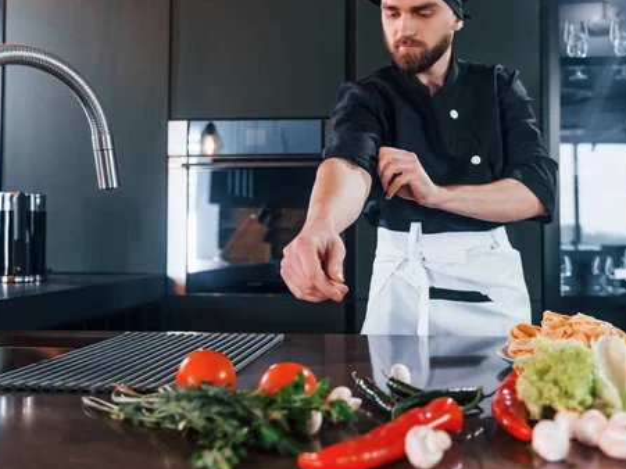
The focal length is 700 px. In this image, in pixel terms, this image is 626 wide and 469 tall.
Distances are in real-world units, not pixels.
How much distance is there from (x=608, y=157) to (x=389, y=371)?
5.65 feet

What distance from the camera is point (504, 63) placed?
2.38m

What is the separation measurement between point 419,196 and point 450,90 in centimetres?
41

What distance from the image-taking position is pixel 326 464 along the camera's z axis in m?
0.63

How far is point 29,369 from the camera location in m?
1.14

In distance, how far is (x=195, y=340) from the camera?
1393mm

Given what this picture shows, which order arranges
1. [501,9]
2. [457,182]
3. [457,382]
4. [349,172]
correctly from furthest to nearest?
[501,9] → [457,182] → [349,172] → [457,382]

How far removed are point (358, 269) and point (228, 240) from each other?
501mm

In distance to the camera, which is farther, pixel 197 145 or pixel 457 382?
pixel 197 145

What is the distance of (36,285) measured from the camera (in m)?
2.21

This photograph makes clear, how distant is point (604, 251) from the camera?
2460 millimetres

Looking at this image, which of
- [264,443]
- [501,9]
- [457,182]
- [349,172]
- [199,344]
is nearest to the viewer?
[264,443]

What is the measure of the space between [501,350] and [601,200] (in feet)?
5.18

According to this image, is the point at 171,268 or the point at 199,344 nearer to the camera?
the point at 199,344

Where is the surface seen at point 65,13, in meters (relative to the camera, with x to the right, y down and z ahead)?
(-0.94, -0.84, 2.71)

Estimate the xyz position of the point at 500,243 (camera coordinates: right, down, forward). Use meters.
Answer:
(0.52, 0.03, 1.94)

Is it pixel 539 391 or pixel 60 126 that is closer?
pixel 539 391

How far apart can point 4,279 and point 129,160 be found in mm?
628

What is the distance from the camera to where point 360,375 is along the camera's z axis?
3.56 feet

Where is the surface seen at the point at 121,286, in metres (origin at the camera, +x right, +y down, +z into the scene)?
(-0.62, 0.17, 2.31)

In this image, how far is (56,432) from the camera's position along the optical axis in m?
0.81

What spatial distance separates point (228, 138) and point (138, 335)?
1.22 metres

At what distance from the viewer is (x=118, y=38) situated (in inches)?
105
